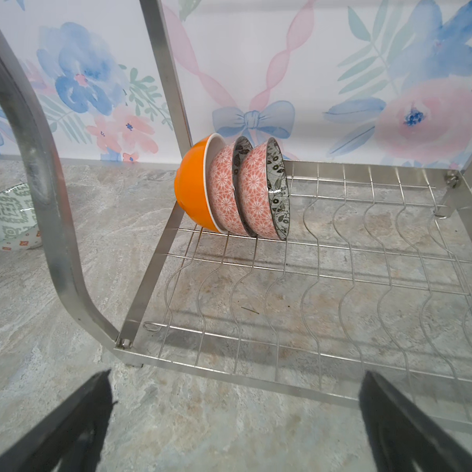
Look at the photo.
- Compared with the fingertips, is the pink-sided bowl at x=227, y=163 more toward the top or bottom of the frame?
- The pink-sided bowl at x=227, y=163 is closer to the top edge than the fingertips.
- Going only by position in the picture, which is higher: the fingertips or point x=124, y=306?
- In the picture, point x=124, y=306 appears higher than the fingertips.
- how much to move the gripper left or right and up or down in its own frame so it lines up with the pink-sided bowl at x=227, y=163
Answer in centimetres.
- Move 0.7cm left and 2.4cm up.
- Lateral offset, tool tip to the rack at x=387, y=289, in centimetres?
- Approximately 19.1cm right.
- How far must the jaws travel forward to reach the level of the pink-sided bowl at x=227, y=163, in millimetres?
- 229mm in the pointing direction.
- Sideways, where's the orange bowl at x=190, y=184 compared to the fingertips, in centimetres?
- Approximately 4.9cm left.
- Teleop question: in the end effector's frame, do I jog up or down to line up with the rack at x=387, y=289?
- Go down.
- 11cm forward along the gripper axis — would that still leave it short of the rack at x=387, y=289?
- yes
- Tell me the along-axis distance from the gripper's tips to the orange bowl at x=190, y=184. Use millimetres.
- About 230mm.
